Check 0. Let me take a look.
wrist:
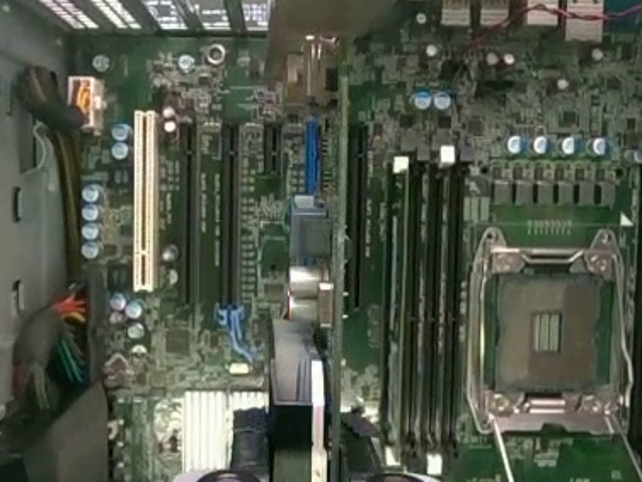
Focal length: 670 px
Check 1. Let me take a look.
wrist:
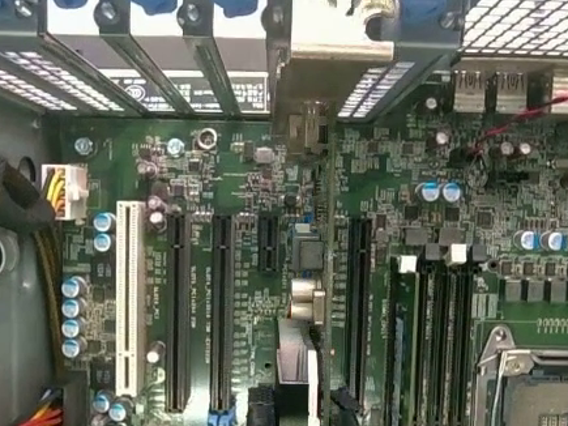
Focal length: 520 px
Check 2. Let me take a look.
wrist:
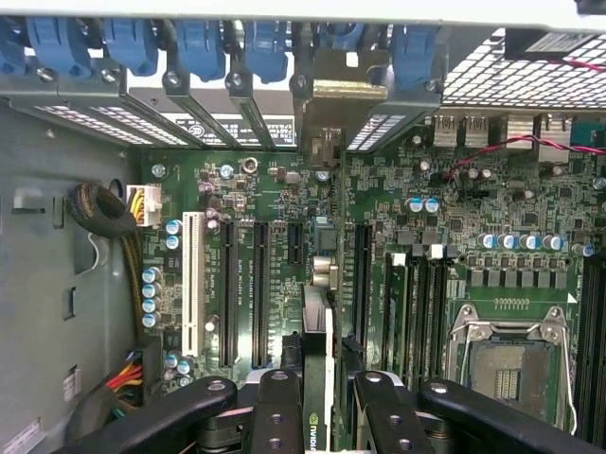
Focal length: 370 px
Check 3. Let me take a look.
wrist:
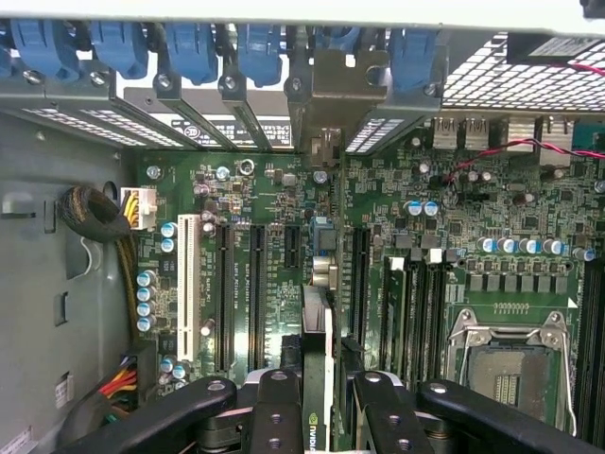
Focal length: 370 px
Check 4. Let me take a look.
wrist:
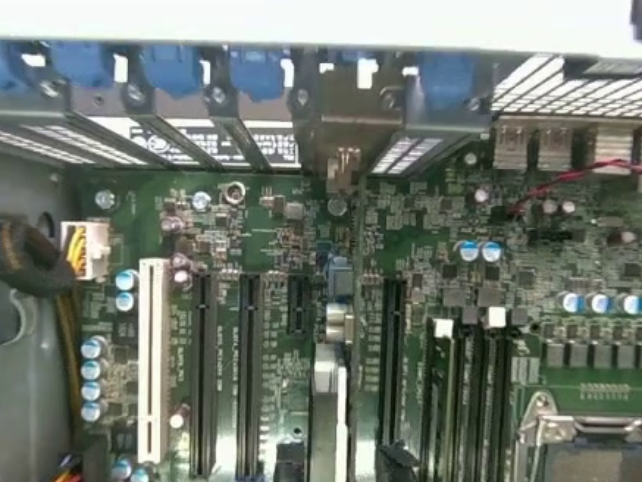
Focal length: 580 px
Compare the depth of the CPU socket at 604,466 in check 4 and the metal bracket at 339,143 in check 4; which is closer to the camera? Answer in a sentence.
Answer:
For the CPU socket at 604,466 in check 4 versus the metal bracket at 339,143 in check 4, closer to the camera is the metal bracket.
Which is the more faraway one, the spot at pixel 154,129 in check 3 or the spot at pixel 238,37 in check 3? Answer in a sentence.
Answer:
Of the pair the spot at pixel 154,129 in check 3 and the spot at pixel 238,37 in check 3, the one farther out is the spot at pixel 154,129 in check 3.
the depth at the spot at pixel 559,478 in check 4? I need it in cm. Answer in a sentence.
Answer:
In camera coordinates, the spot at pixel 559,478 in check 4 has a depth of 24.9 centimetres.
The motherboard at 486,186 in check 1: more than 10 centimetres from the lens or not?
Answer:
yes
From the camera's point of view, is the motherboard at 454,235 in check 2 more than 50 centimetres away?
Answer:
no
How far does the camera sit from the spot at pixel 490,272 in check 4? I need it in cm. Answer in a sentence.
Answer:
The camera sees the spot at pixel 490,272 in check 4 at a depth of 25.1 centimetres.
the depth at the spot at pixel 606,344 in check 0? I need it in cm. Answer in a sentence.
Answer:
The depth of the spot at pixel 606,344 in check 0 is 34.3 centimetres.
